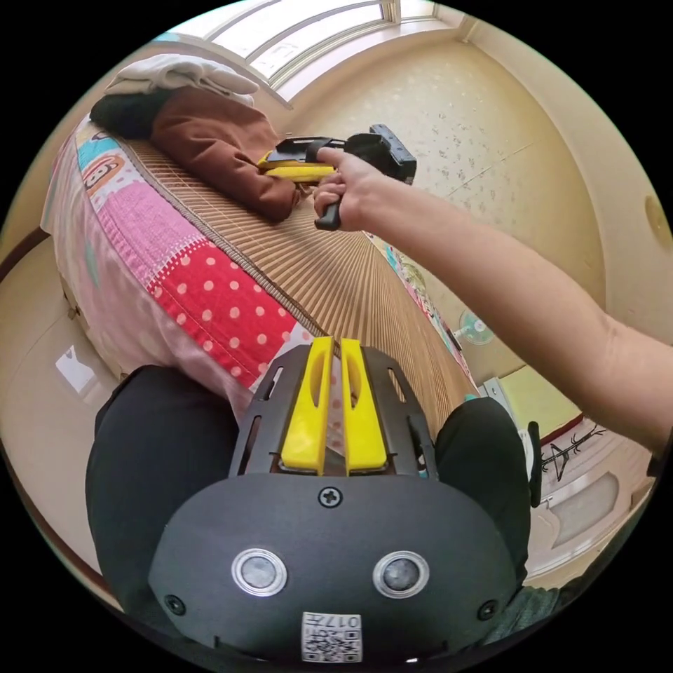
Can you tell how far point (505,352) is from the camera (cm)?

Its depth is about 194 cm.

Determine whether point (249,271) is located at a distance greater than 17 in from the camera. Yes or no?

No

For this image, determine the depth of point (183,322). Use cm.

Roughly 14 cm.

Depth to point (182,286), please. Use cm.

Its depth is about 14 cm.

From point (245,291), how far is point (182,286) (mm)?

Just about 60 mm.

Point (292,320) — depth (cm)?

Point (292,320) sits about 20 cm away.

